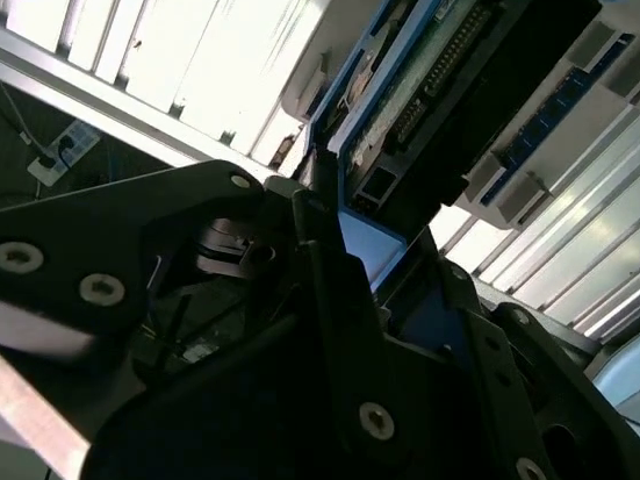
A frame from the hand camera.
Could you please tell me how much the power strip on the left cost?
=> I'm sorry, but the photo doesn't show what the power strip cost.
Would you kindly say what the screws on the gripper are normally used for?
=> Fastening parts together.
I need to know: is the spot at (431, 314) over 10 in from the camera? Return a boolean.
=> false
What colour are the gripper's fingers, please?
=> The gripper's fingers are black.
